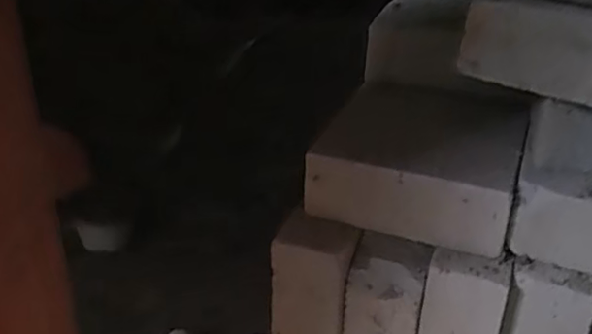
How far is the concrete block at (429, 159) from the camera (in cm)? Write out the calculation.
Endpoints: (306, 155), (512, 196)
Actual size ≈ 22.4 cm
Apparent size = √((512 − 306)² + (196 − 155)²) = 210 px
Focal length ≈ 630 px
Depth = focal length × actual size / apparent size = 630 × 22.4 / 210 = 67.2 cm
